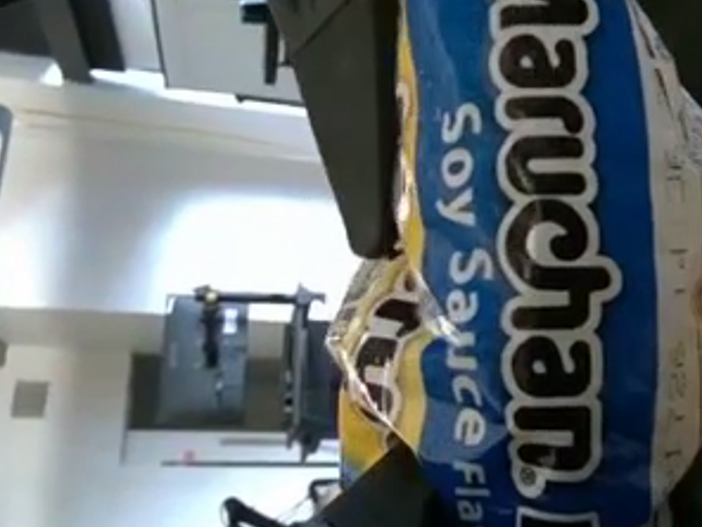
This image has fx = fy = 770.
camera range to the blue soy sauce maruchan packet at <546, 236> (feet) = 0.2
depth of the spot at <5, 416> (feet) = 12.0
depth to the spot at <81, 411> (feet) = 12.0
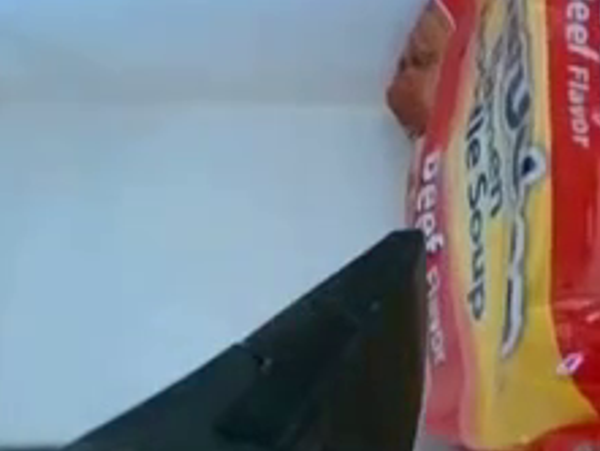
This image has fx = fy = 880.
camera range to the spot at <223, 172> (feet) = 0.9
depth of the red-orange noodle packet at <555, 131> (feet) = 0.4
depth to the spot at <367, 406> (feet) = 0.3
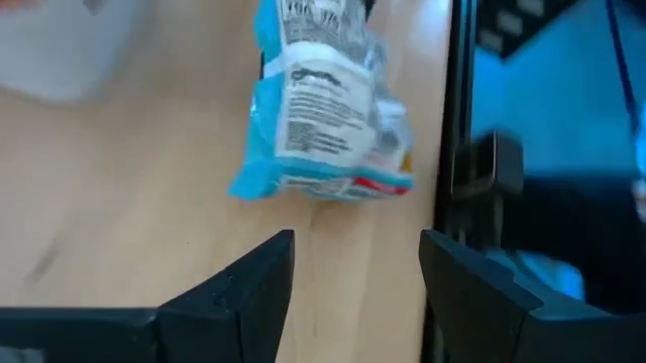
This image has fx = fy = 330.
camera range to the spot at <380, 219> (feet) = 0.8
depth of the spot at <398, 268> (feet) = 0.8
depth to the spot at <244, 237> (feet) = 0.7
